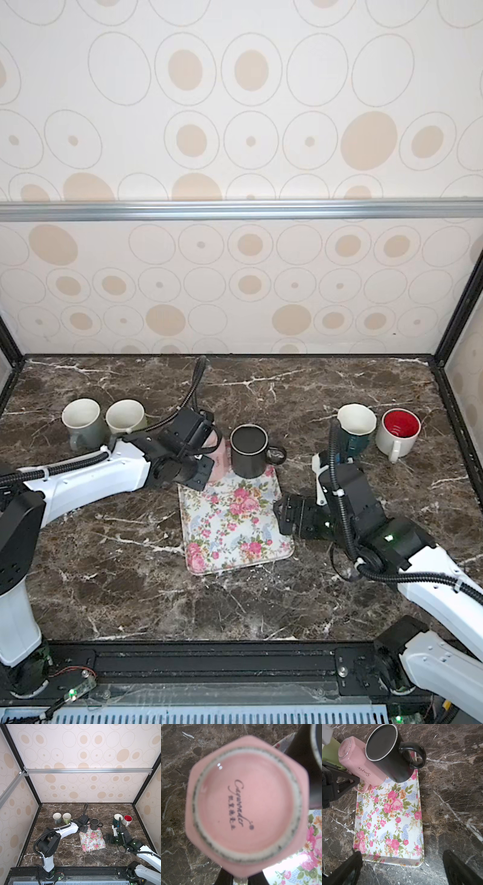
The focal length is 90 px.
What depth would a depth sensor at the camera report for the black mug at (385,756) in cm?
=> Approximately 16.2 centimetres
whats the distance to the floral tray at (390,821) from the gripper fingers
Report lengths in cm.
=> Approximately 15.3 centimetres
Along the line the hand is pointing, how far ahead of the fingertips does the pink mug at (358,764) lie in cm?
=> Approximately 16.0 centimetres
